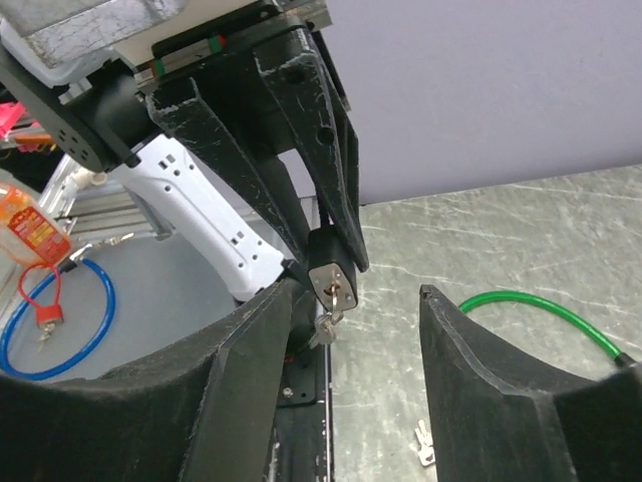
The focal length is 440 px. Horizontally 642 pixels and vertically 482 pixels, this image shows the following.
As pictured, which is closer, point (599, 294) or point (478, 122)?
point (599, 294)

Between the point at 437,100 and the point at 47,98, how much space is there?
512 millimetres

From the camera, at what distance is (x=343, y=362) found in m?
0.594

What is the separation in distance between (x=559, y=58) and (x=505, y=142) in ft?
0.505

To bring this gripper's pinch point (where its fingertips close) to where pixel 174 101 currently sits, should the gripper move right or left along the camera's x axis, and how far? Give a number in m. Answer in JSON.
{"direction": "left", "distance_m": 0.065}

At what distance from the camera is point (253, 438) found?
4.15 inches

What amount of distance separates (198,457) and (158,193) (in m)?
0.405

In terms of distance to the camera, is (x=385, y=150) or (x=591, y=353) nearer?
(x=591, y=353)

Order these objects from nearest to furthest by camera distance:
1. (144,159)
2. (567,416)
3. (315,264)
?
(567,416) → (315,264) → (144,159)

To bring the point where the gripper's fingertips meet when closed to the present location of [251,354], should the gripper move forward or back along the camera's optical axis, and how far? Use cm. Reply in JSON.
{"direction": "back", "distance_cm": 4.6}

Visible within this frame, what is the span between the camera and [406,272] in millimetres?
670

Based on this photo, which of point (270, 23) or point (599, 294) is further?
point (599, 294)

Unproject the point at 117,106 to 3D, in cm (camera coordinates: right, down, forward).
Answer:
(-18.1, -12.1, 41.1)

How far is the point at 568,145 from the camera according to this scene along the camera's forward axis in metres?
0.731

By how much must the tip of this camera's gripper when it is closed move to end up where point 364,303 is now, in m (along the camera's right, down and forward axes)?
(0.056, 0.075, 0.499)

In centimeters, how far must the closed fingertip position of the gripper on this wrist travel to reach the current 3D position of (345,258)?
6.7

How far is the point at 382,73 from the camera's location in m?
0.642

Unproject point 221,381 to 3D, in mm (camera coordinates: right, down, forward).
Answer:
(-18, 26, 84)

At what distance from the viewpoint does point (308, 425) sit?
0.544m

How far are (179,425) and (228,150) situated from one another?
141 mm

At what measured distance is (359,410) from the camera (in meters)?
0.545

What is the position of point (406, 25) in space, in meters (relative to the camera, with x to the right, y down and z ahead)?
(0.120, -0.299, 0.591)

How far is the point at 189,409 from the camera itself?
0.070m

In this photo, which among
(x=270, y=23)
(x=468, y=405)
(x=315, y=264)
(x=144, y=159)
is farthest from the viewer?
(x=144, y=159)

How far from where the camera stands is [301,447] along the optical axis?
529mm

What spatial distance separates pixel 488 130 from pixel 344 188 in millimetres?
593
